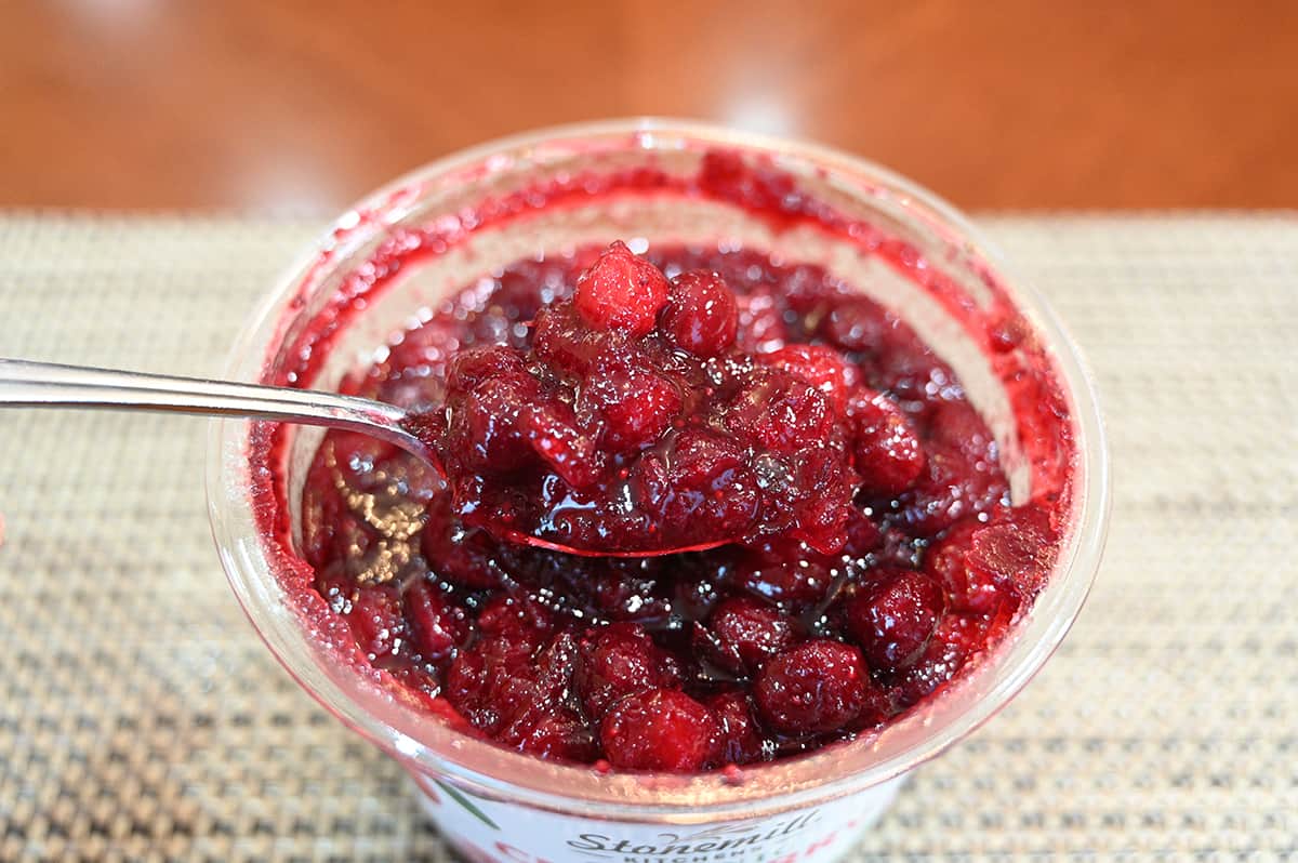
the whole cranberry at (699, 487) - width - 0.5in
distance from camera to the whole cranberry at (699, 487) - 7.3in
